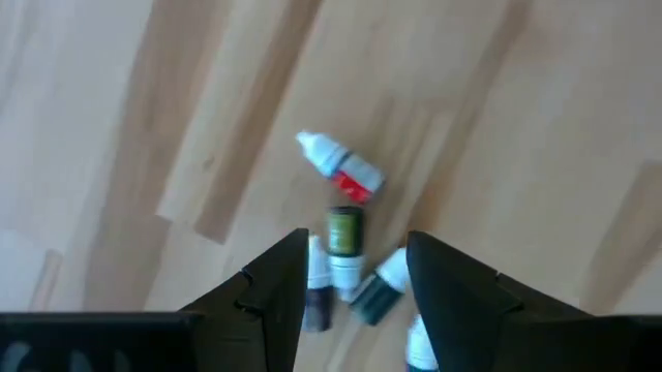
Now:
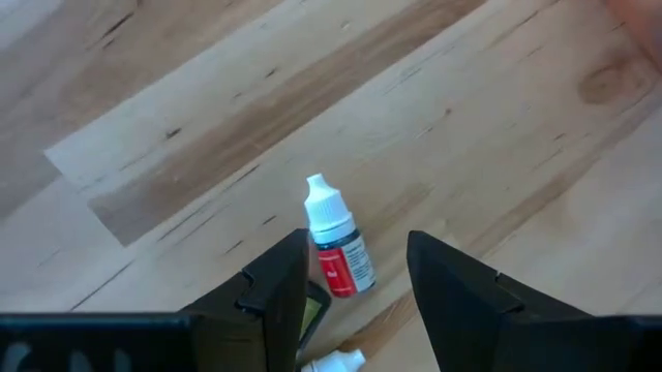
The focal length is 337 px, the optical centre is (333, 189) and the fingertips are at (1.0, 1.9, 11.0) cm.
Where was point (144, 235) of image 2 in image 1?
[229, 233]
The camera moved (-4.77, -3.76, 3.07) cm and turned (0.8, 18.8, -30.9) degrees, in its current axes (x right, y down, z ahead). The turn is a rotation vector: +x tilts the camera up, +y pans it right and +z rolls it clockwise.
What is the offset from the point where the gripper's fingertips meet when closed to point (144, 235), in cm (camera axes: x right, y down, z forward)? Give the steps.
Match in image 1: (229, 233)
Lens distortion: small
With the camera's turn undone = (229, 233) rotated by (-0.8, -18.8, 30.9) degrees = (83, 142)
Parallax in y = 142 - 235 = -93 px
Pixels from centre = 142 - 189 = -47 px
Depth = (focal length · move down - pixels from centre · move ahead) / parallax = (337 · (-3.76) - (-47) · 3.07) / (-93) = (-1267.12 - (-144.29)) / (-93) = -1122.83 / (-93) = 12.1 cm
Right of the camera = (x - centre x) · depth / focal length = (144 - 333) · 12.1 / 337 = -6.8 cm
Down from the camera = (y - centre y) · depth / focal length = (235 - 189) · 12.1 / 337 = 1.7 cm
From the fingertips = (right, down, depth) - fingertips = (-6.8, 1.7, 12.1) - (1.0, 1.9, 11.0) = (-7.8, -0.2, 1.1) cm
Between the fingers? no
